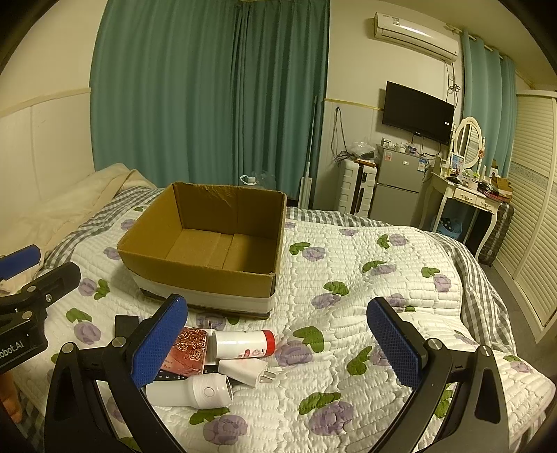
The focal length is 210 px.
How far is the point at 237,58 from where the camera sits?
163.7cm

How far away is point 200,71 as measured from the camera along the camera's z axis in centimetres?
125.8

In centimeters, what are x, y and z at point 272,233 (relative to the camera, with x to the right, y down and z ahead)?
(-1.2, -0.1, 41.9)

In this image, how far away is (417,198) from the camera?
5.026ft

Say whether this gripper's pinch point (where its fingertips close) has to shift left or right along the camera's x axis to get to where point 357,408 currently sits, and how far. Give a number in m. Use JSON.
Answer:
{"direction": "right", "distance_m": 0.078}

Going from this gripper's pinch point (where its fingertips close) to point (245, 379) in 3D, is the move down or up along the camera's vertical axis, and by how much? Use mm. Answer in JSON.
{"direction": "down", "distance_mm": 135}

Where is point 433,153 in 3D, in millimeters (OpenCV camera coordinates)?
(1509, -787, 1584)

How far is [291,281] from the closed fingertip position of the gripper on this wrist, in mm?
238

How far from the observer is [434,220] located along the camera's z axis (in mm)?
1575

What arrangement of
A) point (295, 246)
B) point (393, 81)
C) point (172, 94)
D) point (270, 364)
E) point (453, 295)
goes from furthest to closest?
1. point (393, 81)
2. point (172, 94)
3. point (295, 246)
4. point (453, 295)
5. point (270, 364)

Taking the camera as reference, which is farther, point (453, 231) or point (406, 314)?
point (453, 231)

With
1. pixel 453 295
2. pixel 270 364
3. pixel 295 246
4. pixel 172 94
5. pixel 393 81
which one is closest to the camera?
pixel 270 364

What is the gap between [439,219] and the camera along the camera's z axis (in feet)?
4.77

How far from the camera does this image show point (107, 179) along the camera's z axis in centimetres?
56.3

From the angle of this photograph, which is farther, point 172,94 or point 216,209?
point 172,94

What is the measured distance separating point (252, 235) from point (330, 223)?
0.623ft

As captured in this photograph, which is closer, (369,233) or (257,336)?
(257,336)

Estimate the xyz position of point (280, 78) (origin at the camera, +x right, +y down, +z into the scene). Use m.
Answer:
(0.024, -1.565, 1.751)

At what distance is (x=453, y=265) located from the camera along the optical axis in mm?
322

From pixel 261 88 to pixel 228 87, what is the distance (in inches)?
13.61

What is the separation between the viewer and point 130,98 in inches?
32.27

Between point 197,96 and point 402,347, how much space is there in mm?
1823

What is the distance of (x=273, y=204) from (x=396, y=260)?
255 millimetres

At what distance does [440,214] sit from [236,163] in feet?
6.83

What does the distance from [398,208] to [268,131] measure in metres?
1.46

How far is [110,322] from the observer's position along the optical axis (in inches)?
9.34

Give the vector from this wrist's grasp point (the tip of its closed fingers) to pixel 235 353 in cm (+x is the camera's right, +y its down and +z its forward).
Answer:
(-5.2, 10.6, 9.4)
